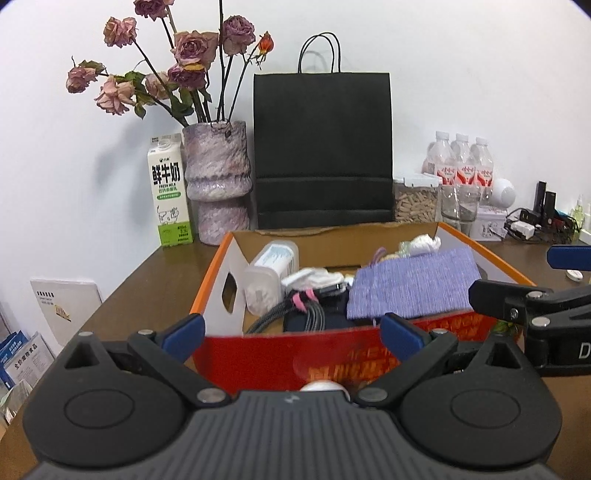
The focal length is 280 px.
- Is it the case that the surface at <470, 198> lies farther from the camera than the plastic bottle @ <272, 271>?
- Yes.
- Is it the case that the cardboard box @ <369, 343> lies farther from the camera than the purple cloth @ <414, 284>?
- No.
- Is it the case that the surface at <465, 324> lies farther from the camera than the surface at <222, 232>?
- No.
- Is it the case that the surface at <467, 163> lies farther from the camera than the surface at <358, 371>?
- Yes.
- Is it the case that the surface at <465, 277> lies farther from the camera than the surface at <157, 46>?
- No.
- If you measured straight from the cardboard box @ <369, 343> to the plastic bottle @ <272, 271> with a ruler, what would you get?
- About 13.7 centimeters apart.
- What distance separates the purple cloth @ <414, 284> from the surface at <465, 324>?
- Just about 7.1 centimeters.
